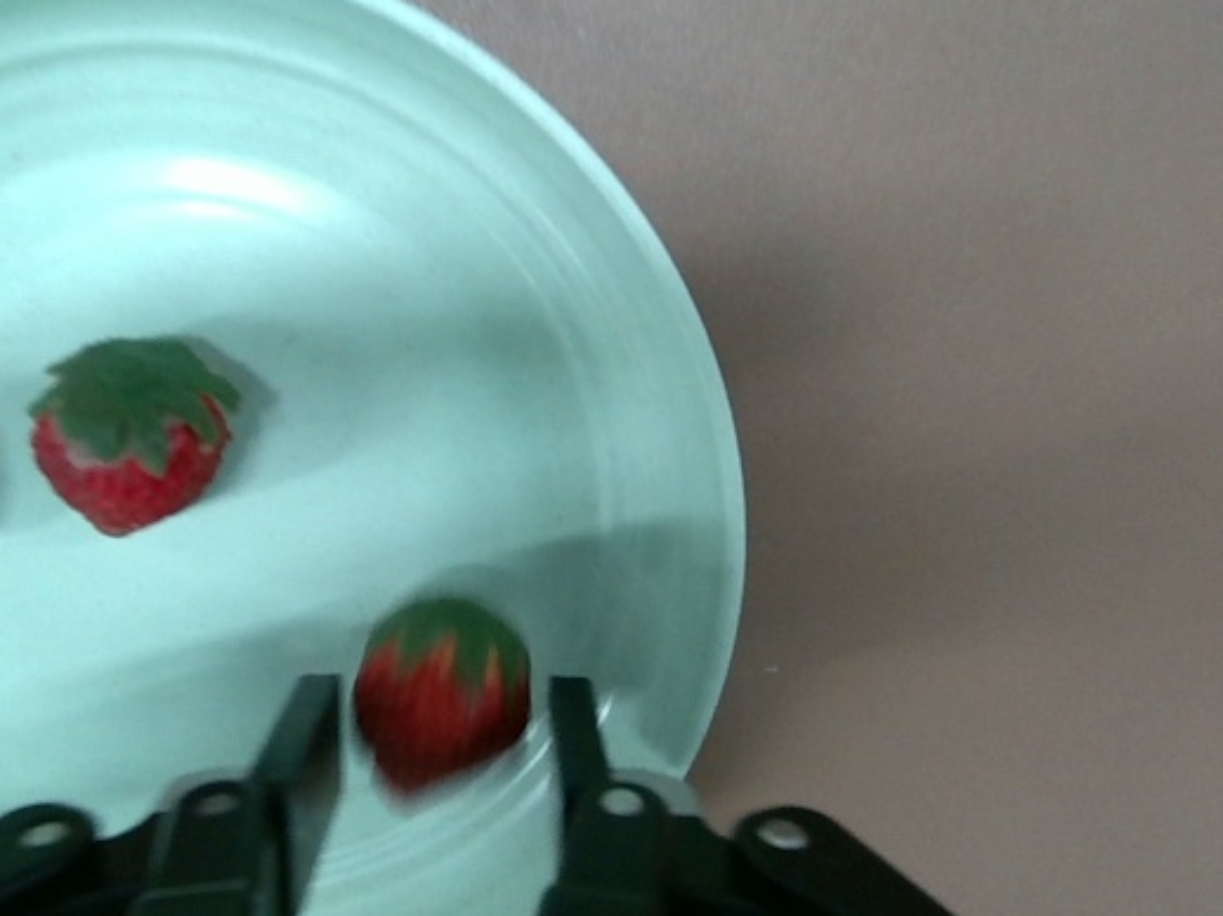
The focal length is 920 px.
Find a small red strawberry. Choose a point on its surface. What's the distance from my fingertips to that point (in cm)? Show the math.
Where the fingertips would meet: pixel (441, 729), depth ~ 16.4 cm
Small red strawberry: pixel (440, 685), depth ~ 14.5 cm
Ahead = object depth - fingertip depth = 14.5 - 16.4 = -1.9 cm
Right of the fingertips ~ 0.1 cm
Down from the fingertips ~ -1.4 cm
Distance = sqrt(ahead**2 + right**2 + down**2) = sqrt((-1.9)**2 + 0.1**2 + (-1.4)**2) = 2.4 cm
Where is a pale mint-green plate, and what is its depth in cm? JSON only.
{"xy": [27, 142], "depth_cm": 15.6}
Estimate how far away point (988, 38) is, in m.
0.159
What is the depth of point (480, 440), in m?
0.169
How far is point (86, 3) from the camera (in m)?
0.139
